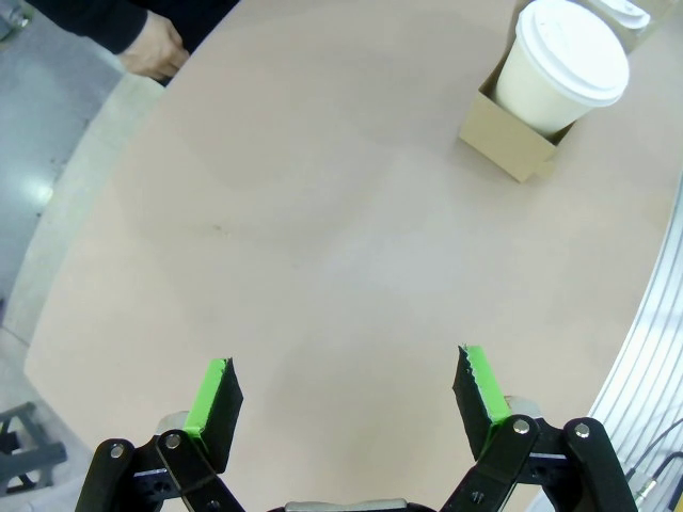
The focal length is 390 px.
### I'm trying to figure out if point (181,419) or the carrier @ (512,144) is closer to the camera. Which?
Point (181,419)

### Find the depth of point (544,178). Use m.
0.366 m

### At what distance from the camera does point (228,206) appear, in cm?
39.0 cm

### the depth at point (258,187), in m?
0.390 m

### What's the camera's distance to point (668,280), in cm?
46.9 cm

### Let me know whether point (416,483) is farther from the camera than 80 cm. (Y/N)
N

